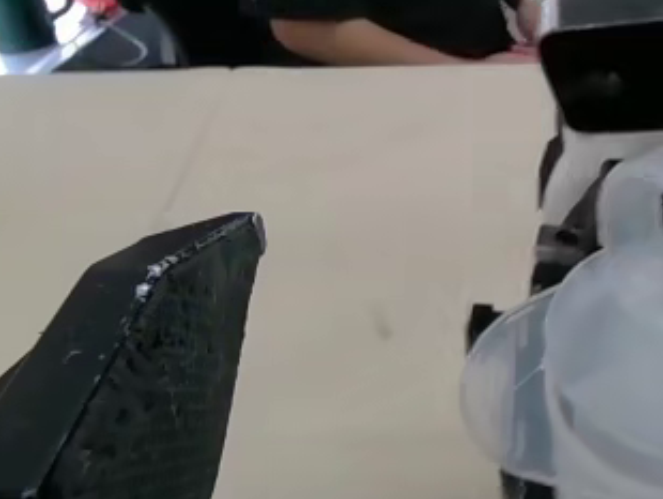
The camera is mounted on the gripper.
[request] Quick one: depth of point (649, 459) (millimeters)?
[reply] It's about 122 mm away.
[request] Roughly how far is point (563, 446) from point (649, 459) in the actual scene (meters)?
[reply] Somewhere around 0.016 m.
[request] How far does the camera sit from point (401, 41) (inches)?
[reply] About 36.0 in.
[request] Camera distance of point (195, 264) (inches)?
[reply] Point (195, 264) sits about 3.3 in away.
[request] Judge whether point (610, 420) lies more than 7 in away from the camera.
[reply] No.
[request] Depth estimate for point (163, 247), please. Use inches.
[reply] I'd say 3.4 in.
